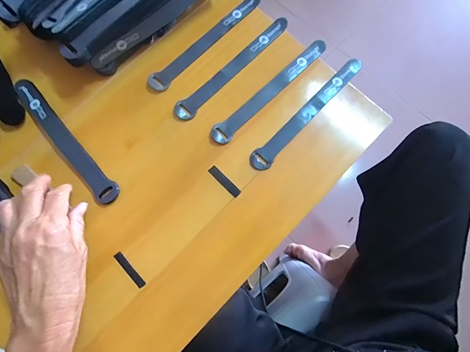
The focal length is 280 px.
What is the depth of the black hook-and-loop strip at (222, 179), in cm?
33.0
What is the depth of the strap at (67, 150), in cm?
33.7
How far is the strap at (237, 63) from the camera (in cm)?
36.2
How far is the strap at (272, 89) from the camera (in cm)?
35.5
